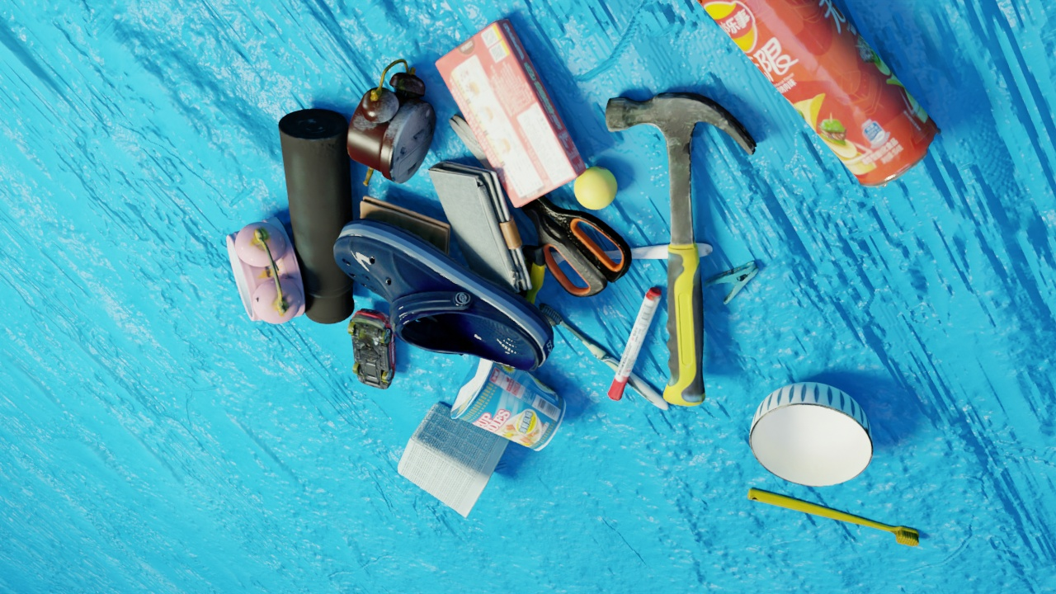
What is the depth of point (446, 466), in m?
0.931
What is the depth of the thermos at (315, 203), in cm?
83.1
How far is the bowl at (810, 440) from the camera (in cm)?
77.7
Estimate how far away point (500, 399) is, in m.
0.835
